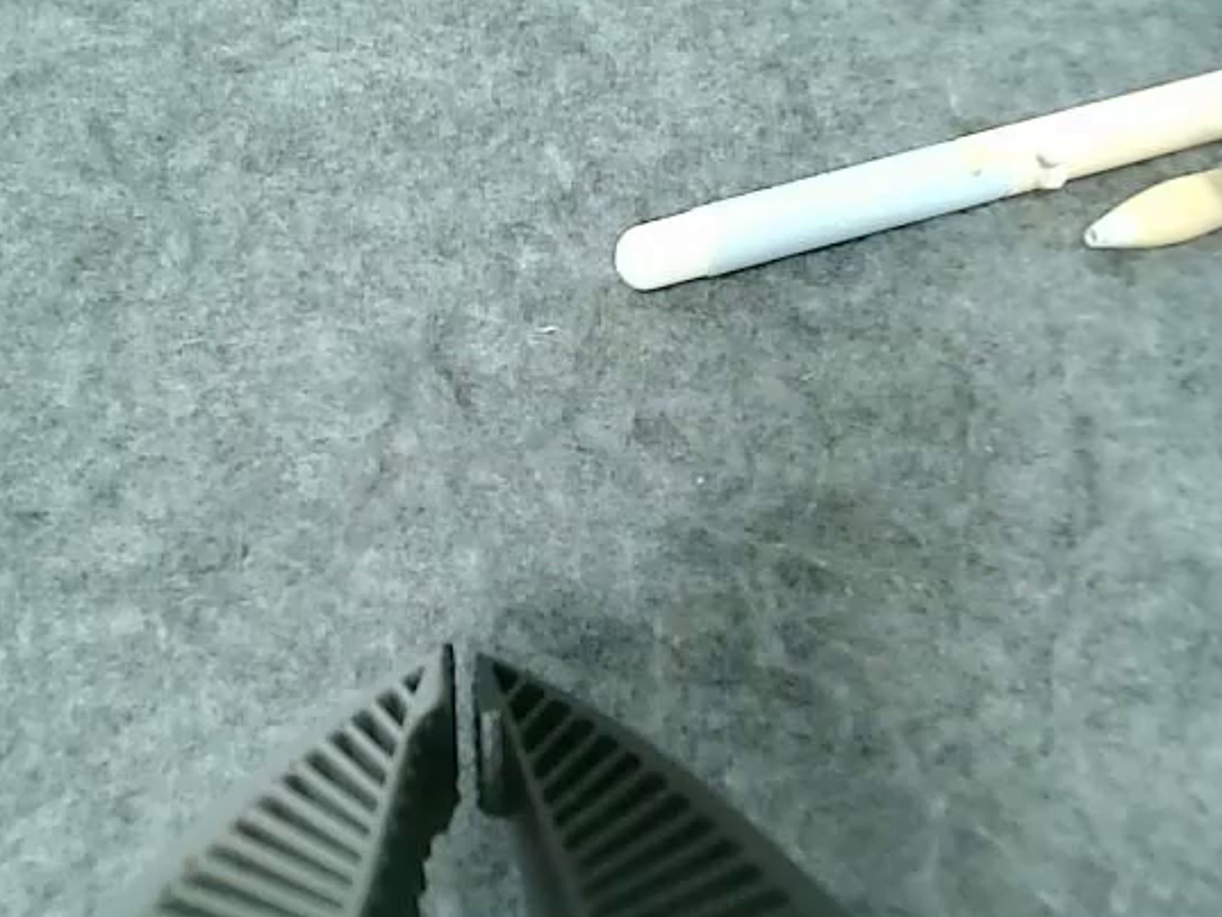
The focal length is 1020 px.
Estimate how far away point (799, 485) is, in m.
0.171
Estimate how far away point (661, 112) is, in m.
0.196
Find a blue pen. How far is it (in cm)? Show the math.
Pixel: (952, 174)
Edge pixels: (938, 145), (955, 211)
Apparent size = √((955 - 938)² + (211 - 145)²) = 68 px
Real size ≈ 1.2 cm
Depth = focal length × real size / apparent size = 1020 × 1.2 / 68 = 18.0 cm
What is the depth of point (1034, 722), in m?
0.158
